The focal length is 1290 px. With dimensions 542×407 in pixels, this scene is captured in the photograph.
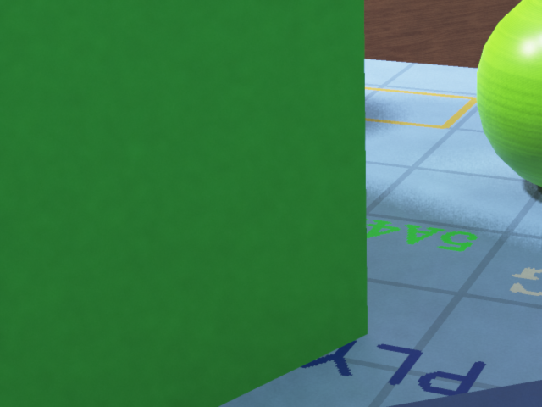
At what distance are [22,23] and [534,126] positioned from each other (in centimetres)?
20.6

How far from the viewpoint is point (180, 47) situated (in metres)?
0.281

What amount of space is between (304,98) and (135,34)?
5.5 centimetres

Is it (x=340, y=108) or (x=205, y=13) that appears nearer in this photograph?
(x=205, y=13)

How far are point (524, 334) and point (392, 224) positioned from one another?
86 millimetres

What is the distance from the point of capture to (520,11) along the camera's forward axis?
424 mm

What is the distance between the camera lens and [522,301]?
1.196 feet

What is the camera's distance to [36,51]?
0.838 ft

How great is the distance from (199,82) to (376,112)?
10.18 inches

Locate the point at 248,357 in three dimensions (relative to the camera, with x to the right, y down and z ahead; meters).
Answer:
(-0.006, 0.038, 0.319)

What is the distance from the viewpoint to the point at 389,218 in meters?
0.427

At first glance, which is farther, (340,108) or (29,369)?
(340,108)

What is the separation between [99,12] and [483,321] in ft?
0.484

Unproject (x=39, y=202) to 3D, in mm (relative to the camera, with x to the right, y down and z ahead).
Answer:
(-47, 0, 265)

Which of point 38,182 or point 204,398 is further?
point 204,398

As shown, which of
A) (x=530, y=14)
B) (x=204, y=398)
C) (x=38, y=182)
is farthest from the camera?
(x=530, y=14)

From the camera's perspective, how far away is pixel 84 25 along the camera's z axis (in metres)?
0.262

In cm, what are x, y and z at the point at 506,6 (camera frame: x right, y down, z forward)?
(66.0, -55.3, 363.4)

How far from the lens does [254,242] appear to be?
0.311 m

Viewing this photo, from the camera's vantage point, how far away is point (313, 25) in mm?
307

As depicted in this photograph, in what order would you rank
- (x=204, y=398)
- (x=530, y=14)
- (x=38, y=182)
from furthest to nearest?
(x=530, y=14) > (x=204, y=398) > (x=38, y=182)

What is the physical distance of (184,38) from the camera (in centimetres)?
28.1

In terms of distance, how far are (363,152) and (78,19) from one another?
0.317ft
